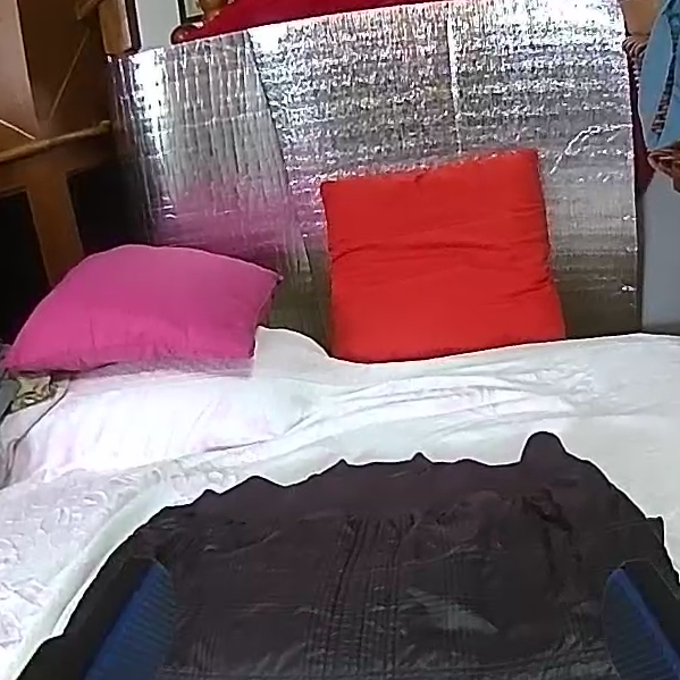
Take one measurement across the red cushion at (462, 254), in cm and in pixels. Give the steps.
Real size ≈ 38.4 cm
Edge pixels: (330, 273), (548, 243)
Size in the image = √((548 - 330)² + (273 - 243)²) = 220 px
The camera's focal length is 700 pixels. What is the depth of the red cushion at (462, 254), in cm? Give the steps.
Distance from the camera = focal length · real size / size in the image = 700 · 38.4 / 220 = 122.2 cm
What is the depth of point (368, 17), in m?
1.140
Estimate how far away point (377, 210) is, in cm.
123.2
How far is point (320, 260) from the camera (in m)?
1.348
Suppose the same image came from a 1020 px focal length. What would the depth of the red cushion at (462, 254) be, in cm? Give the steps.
Distance from the camera = focal length · real size / size in the image = 1020 · 38.4 / 220 = 178.0 cm
